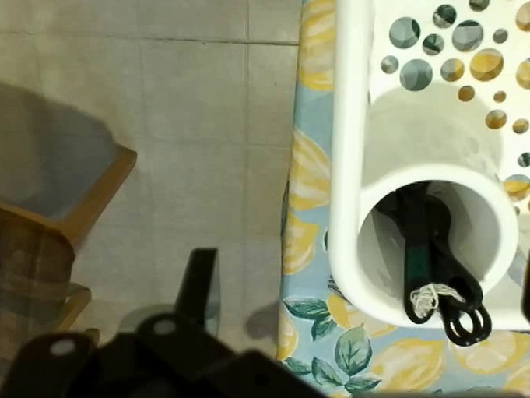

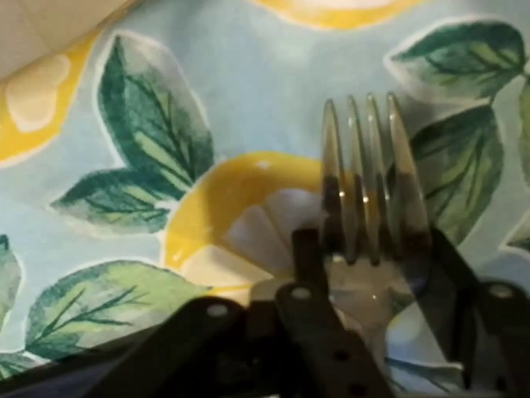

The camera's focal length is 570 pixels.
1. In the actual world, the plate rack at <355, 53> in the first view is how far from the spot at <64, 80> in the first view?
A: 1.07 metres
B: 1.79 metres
A
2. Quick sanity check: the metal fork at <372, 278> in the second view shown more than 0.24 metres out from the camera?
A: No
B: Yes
A
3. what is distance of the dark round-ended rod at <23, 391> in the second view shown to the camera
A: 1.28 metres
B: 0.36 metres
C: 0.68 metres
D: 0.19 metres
D
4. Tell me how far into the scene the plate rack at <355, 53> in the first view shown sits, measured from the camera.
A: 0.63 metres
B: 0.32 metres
B
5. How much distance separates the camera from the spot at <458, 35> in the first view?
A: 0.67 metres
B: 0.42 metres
B
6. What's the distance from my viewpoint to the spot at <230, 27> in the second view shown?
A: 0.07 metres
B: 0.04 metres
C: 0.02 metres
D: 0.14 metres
D
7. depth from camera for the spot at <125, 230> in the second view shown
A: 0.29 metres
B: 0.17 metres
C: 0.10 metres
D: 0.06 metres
B
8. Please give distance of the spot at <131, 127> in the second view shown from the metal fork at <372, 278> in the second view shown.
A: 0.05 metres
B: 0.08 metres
B
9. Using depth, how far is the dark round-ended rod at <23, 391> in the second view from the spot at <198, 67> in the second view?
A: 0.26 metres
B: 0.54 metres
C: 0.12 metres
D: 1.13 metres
C
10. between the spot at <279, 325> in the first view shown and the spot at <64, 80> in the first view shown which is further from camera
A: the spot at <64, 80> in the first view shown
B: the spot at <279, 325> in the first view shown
A
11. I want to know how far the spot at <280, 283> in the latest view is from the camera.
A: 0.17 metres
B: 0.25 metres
A
